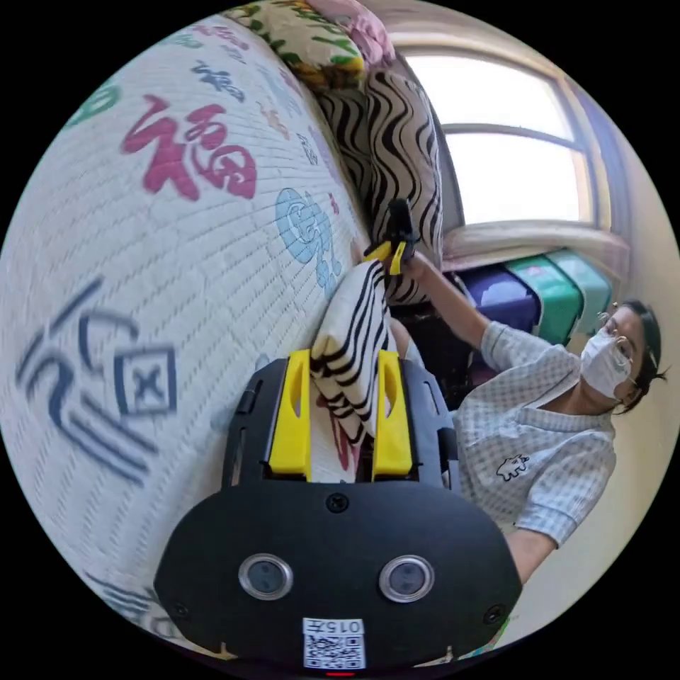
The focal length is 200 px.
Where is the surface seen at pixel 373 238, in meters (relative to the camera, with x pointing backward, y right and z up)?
(-0.658, 0.111, 0.400)

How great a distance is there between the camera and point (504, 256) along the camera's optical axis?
78.5cm

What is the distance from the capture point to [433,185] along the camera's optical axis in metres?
0.53

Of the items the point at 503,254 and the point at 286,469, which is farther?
the point at 503,254

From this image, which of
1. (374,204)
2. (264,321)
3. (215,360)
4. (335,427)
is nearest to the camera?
(215,360)

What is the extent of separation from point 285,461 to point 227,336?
7.9 cm

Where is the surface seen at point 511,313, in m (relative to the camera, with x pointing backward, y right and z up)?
(-0.700, 0.757, 0.156)

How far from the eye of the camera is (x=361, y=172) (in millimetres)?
612

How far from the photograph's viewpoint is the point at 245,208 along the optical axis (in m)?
0.12

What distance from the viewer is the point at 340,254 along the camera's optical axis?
307 mm

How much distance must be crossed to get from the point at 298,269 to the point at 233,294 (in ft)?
0.29

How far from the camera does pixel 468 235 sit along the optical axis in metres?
0.87

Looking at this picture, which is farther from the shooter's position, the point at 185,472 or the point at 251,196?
the point at 251,196

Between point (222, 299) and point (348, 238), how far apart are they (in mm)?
334

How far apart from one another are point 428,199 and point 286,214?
648 millimetres

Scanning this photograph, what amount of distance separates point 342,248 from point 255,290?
0.792 feet

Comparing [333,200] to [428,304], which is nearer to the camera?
[333,200]

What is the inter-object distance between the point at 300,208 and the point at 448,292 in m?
0.43

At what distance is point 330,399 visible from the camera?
20.2cm

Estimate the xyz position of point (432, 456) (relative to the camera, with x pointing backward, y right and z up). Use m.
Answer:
(-0.063, 0.033, -0.040)

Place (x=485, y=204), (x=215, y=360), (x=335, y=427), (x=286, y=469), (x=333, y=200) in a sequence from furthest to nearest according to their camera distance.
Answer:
(x=485, y=204) > (x=333, y=200) > (x=335, y=427) > (x=215, y=360) > (x=286, y=469)

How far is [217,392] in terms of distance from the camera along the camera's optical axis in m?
0.10

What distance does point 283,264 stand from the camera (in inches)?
6.40
